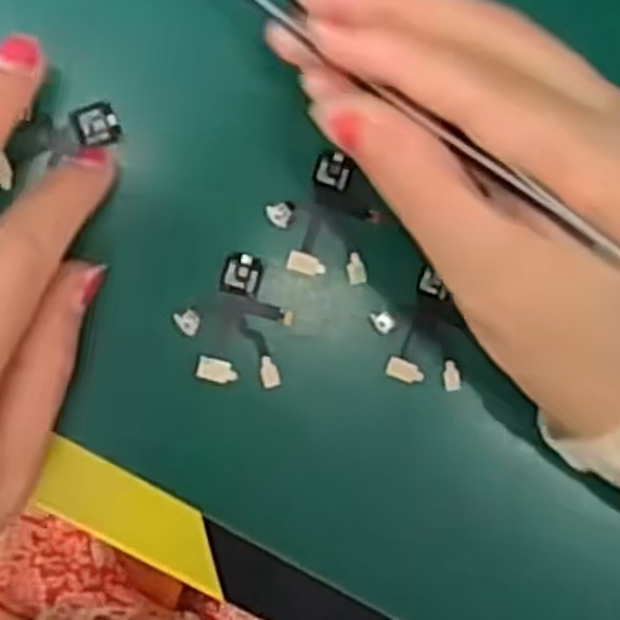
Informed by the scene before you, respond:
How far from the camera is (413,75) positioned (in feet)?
0.675

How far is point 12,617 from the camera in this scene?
43.6 centimetres

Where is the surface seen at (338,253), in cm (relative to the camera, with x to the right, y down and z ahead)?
(0.8, -1.6, 27.5)

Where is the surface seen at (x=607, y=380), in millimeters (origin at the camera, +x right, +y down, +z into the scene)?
(73, 17, 233)

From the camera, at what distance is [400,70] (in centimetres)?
20.6

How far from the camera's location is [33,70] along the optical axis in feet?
0.738

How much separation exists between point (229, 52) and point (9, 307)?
10.0cm

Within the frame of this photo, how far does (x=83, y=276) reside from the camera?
0.809 ft

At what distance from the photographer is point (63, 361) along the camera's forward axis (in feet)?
0.802

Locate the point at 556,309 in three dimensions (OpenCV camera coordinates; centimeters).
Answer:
(5.7, 0.0, 22.2)

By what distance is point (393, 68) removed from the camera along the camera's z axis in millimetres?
206

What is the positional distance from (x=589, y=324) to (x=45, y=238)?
0.127 m

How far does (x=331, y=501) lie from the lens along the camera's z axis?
0.968ft

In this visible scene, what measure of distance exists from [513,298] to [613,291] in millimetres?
23

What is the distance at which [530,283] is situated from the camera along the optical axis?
220 millimetres
